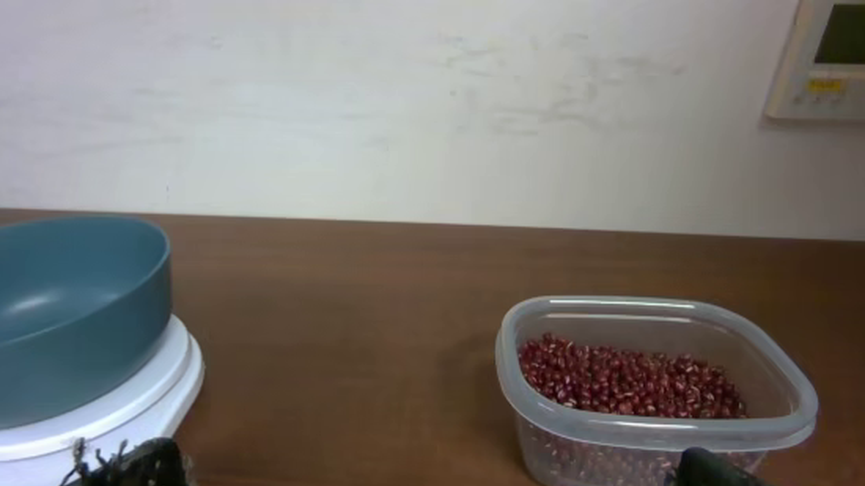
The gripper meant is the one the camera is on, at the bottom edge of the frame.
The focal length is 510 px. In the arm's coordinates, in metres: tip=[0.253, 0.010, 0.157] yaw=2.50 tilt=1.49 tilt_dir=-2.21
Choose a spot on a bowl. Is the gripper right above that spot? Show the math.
Bowl: pixel (51, 285)
Spot straight below the gripper: below the image
Offset right in the image ≈ -0.274 m
Offset up in the image ≈ 0.248 m
Image right, in the arm's axes = (cos(yaw), sin(yaw)) = (cos(2.50), sin(2.50)) = (-0.801, 0.598)
Image up, in the arm's axes = (-sin(yaw), cos(yaw)) = (-0.598, -0.801)
Move = offset right × image right + offset up × image up = -0.274 × (-0.801, 0.598) + 0.248 × (-0.598, -0.801) = (0.071, -0.363) m
Goal = tip + move = (0.253, 0.010) + (0.071, -0.363) = (0.324, -0.353) m
Length of the move = √(0.071² + (-0.363)²) = 0.370 m
Lined up (within 0.02 m)? 0.370 ≥ 0.02, so no
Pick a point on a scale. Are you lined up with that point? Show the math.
Scale: pixel (2, 469)
Spot straight below the gripper: below the image
Offset right in the image ≈ -0.229 m
Offset up in the image ≈ 0.119 m
Image right, in the arm's axes = (cos(yaw), sin(yaw)) = (cos(2.50), sin(2.50)) = (-0.801, 0.598)
Image up, in the arm's axes = (-sin(yaw), cos(yaw)) = (-0.598, -0.801)
Move = offset right × image right + offset up × image up = -0.229 × (-0.801, 0.598) + 0.119 × (-0.598, -0.801) = (0.112, -0.232) m
Goal = tip + move = (0.253, 0.010) + (0.112, -0.232) = (0.365, -0.222) m
Length of the move = √(0.112² + (-0.232)²) = 0.258 m
Lined up (within 0.02 m)? 0.258 ≥ 0.02, so no
